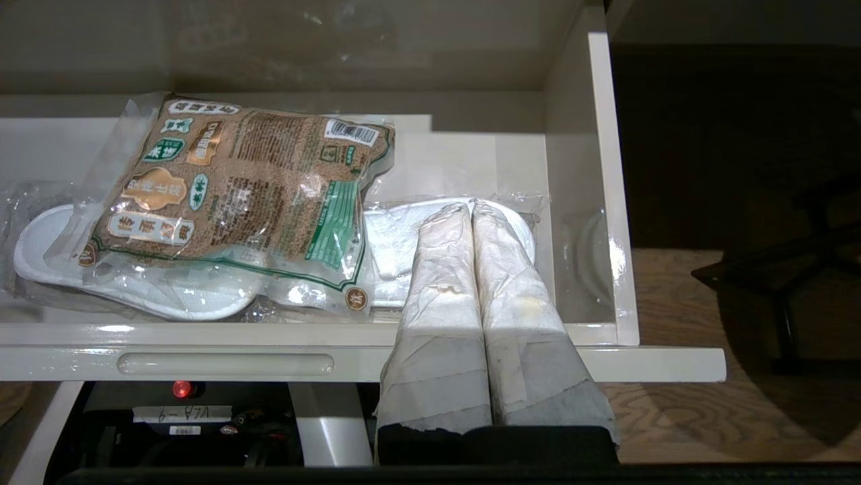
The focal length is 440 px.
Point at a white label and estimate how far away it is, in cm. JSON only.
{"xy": [363, 135], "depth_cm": 44.2}
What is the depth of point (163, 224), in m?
0.406
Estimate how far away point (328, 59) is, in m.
0.439
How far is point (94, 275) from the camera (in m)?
0.402
